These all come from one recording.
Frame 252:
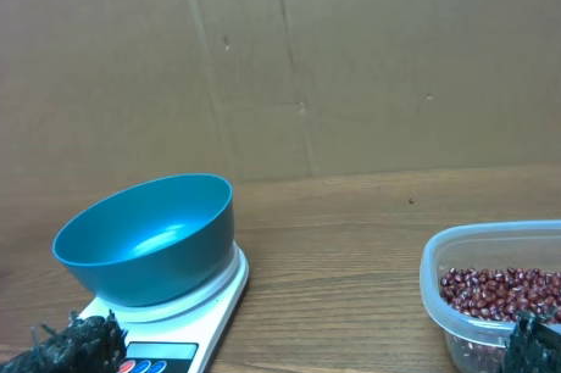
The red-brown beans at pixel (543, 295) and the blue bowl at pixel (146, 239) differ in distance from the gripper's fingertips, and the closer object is the red-brown beans.
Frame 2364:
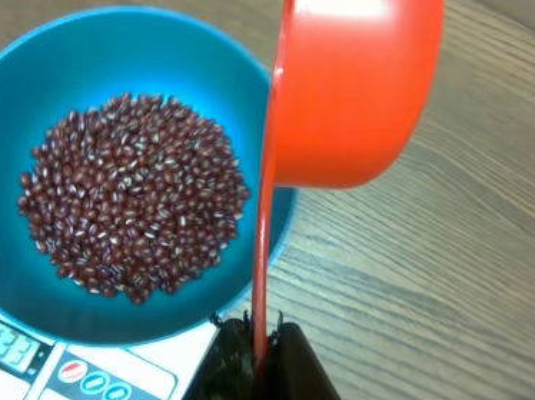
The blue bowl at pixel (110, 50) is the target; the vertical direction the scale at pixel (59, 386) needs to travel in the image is up.
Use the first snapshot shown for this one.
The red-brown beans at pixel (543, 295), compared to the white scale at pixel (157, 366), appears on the right side in the image.
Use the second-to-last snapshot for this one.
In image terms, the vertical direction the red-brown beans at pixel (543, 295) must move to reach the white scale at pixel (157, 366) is down.
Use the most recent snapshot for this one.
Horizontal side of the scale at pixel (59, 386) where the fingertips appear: right
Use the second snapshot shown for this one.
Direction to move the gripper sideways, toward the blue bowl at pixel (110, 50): left.
